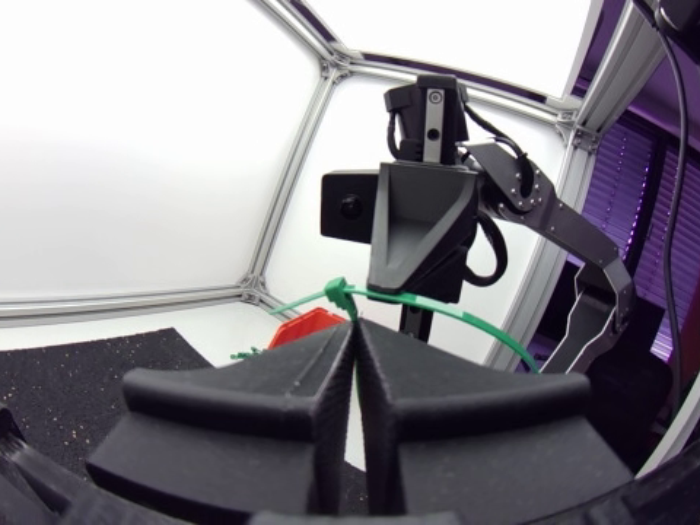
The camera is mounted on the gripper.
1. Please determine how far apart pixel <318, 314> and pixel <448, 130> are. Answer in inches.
26.5 in
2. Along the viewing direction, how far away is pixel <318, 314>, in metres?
0.788 m
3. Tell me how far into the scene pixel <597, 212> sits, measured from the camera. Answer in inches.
80.0 in
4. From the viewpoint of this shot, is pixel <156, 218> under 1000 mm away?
yes
